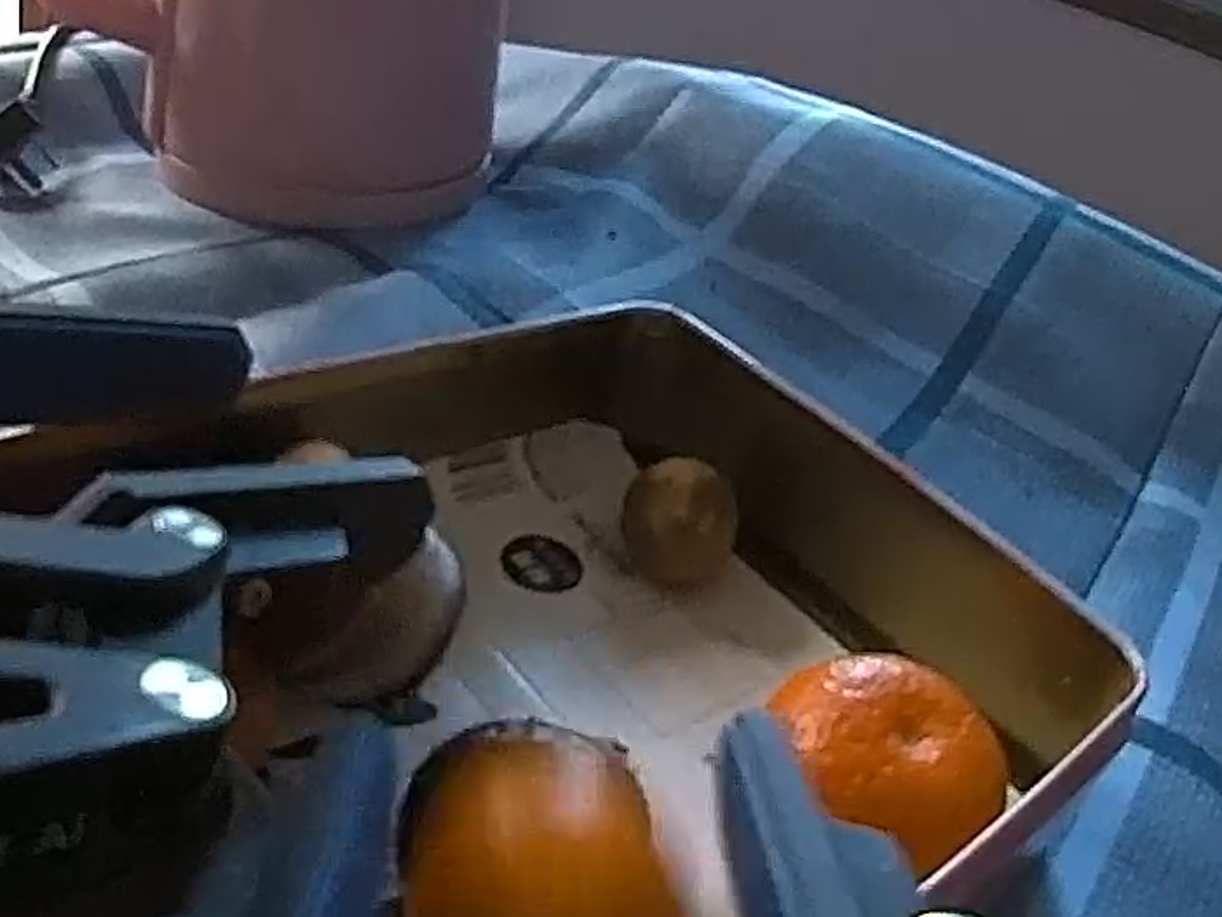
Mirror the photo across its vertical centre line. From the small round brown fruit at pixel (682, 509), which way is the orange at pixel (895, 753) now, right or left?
left
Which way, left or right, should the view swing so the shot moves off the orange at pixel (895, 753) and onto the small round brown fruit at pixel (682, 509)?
left
